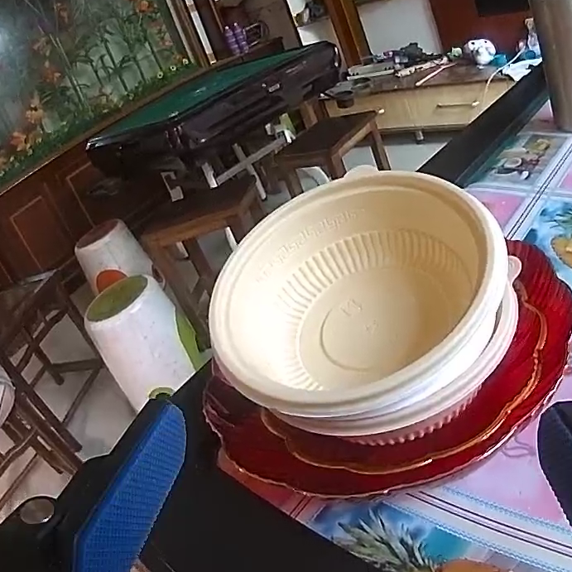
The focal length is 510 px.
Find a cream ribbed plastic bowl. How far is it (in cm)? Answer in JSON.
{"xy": [365, 291], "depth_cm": 28.9}
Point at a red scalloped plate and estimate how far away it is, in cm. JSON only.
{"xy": [337, 468], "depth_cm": 22.1}
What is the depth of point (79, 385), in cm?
176.9
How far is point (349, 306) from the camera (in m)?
0.286
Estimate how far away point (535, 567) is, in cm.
17.8
